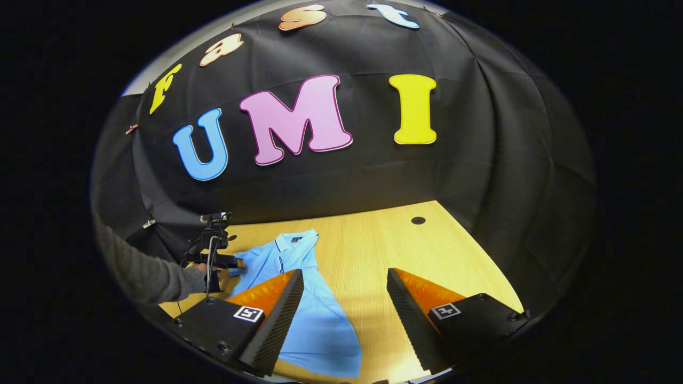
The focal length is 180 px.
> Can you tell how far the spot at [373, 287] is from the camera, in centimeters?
approx. 33.8 centimeters
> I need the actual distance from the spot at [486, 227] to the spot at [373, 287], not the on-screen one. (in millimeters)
approx. 621 millimeters
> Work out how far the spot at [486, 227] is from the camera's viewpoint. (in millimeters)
approx. 555 millimeters
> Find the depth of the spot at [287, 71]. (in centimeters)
approx. 41.1 centimeters
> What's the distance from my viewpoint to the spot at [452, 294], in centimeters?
approx. 7.8 centimeters
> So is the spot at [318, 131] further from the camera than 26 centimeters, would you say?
yes
